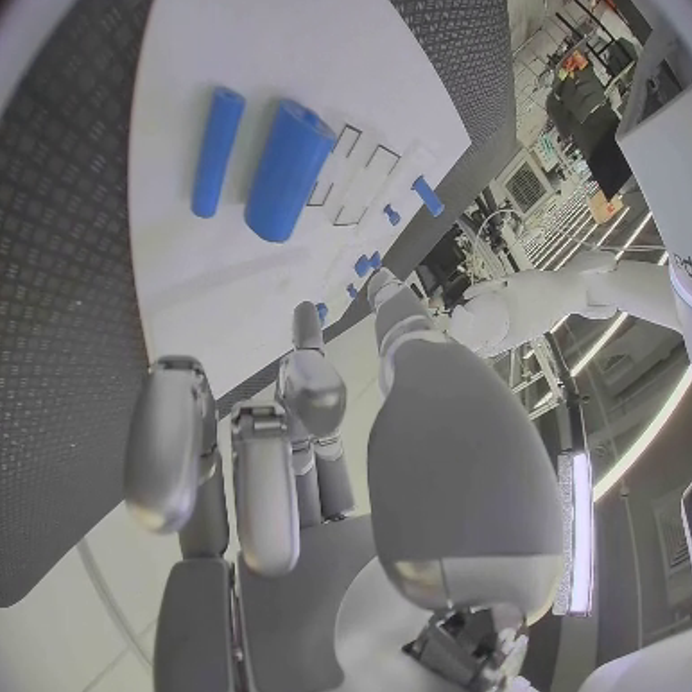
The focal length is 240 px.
**Along the viewing direction, how far away is the surface at (x=336, y=104)? Roughly is fine.**
The camera is 127 millimetres from the surface at (x=336, y=104).

**how far away is the point located at (x=216, y=147) from the camera in this shot
Roughly is fine.**
About 88 millimetres.

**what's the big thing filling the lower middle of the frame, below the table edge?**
a robot hand

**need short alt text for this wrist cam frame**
Robot hand beside a table of parts

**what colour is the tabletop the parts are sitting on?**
The tabletop is white.

**depth from camera for the surface at (x=538, y=291)
Roughly is fine.**
Estimated at 354 millimetres.

